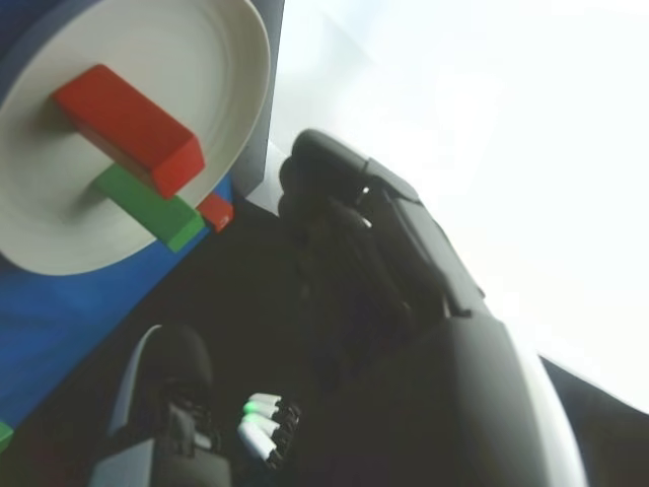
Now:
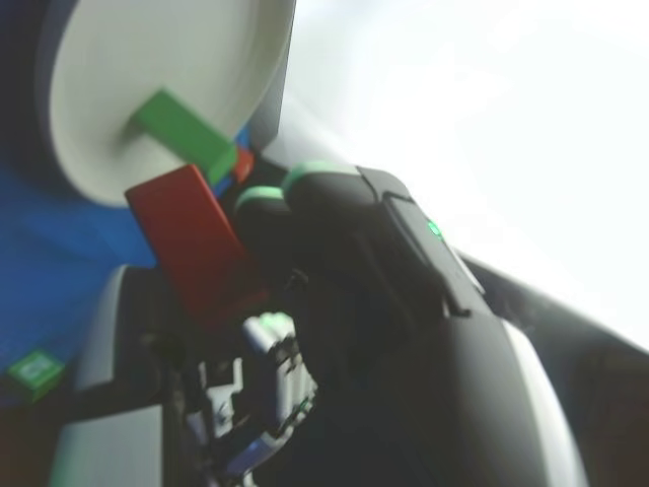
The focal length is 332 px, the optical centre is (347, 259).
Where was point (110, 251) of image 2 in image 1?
[77, 308]
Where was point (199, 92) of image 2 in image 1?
hidden
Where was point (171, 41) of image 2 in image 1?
hidden
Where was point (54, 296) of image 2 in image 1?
[12, 359]
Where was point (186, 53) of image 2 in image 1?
hidden
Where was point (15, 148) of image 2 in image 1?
out of view
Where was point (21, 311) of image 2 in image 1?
out of view
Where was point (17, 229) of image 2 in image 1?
out of view
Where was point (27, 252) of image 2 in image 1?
out of view
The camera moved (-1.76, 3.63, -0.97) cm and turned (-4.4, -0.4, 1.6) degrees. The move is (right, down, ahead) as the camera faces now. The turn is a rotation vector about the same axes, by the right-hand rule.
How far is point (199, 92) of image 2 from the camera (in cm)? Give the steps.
In image 1: hidden, so can't triangulate
Estimated depth: about 26.9 cm
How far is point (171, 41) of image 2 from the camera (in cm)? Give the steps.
In image 1: hidden, so can't triangulate
Estimated depth: about 21.0 cm
